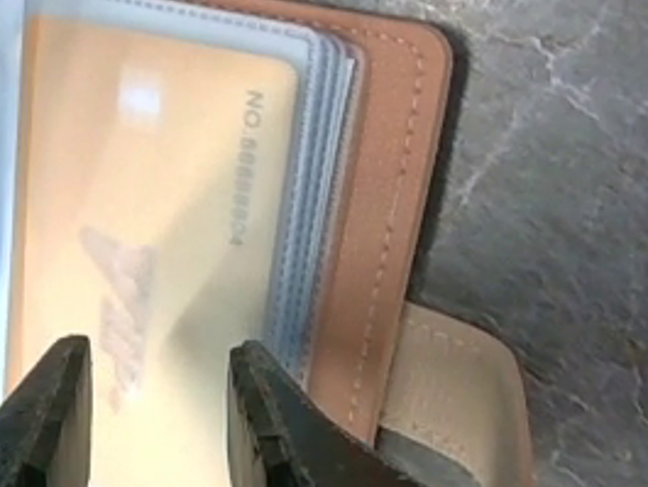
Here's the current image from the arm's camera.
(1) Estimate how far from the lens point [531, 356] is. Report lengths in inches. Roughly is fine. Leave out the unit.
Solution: 6
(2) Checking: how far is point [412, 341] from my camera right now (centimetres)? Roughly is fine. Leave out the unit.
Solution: 15
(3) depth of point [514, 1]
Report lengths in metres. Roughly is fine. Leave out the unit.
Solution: 0.14
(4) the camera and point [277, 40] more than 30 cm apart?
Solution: no
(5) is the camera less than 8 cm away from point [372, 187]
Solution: no
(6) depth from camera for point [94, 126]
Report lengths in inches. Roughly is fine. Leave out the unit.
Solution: 6
